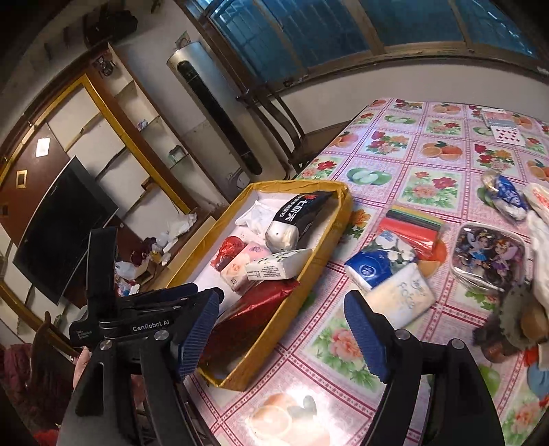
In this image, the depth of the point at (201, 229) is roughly 170.2 cm.
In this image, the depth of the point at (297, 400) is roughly 16.9 cm.
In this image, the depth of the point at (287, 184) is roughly 38.8 cm.
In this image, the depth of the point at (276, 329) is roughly 21.5 cm.
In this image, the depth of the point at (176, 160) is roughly 174.1 cm.
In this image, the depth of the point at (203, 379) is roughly 22.9 cm.
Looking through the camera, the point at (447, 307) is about 15.7 cm away.
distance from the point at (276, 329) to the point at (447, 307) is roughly 18.8 cm
